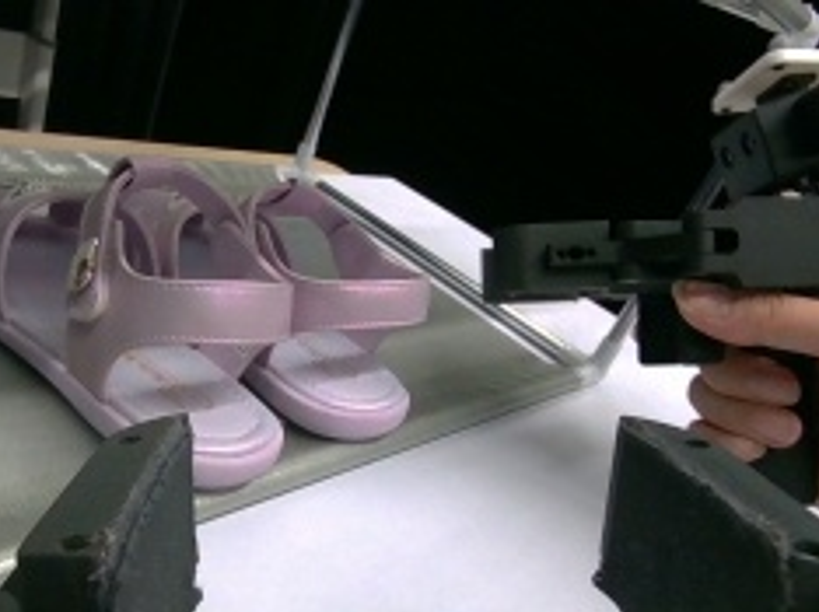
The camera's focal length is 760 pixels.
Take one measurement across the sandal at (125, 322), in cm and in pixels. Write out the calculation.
Physical span ≈ 8.3 cm
Edge pixels: (62, 394), (229, 205)
Span in pixels = √((229 − 62)² + (394 − 205)²) = 252 px
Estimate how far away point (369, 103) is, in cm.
152.9
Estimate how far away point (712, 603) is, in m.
0.080
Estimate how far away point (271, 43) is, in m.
1.557
